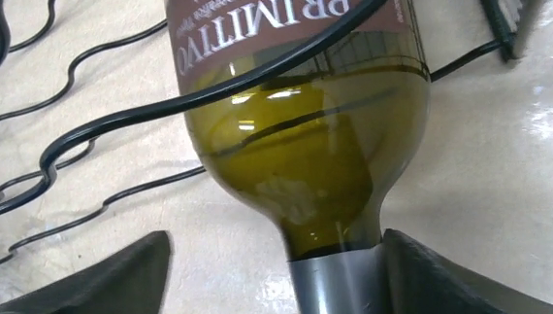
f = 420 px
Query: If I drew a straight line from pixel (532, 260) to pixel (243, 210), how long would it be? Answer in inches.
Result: 5.1 in
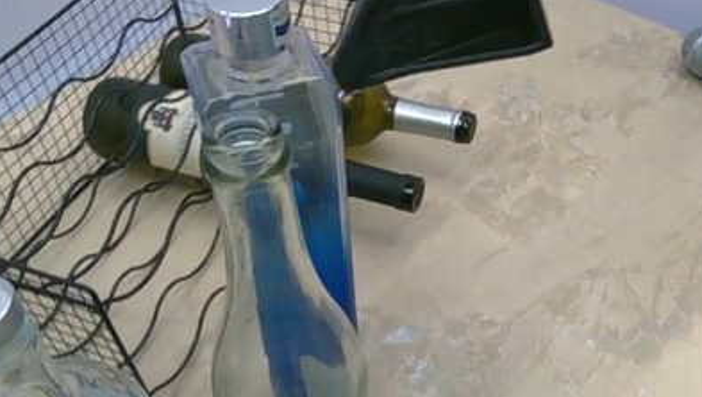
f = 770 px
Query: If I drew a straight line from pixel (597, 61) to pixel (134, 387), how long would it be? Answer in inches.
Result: 24.6 in
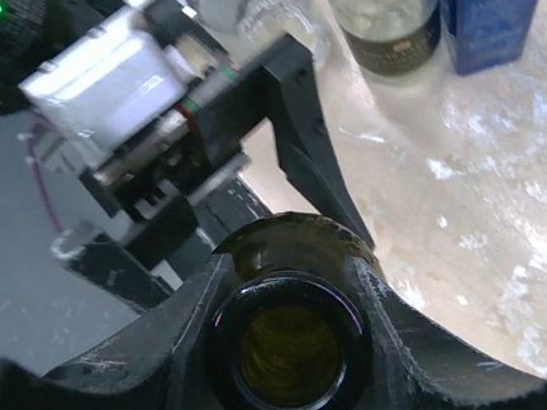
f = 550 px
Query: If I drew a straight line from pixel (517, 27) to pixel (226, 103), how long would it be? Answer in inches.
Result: 11.0 in
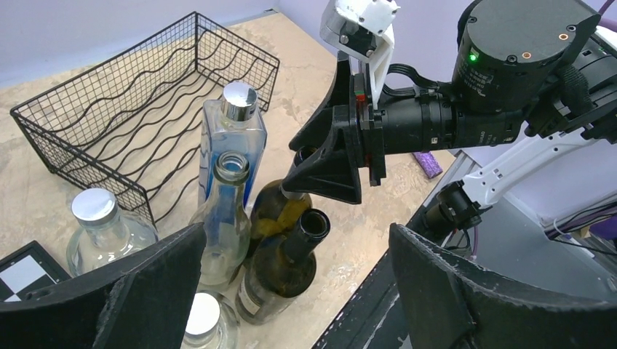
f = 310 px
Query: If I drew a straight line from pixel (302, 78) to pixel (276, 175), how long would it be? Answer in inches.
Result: 13.1 in
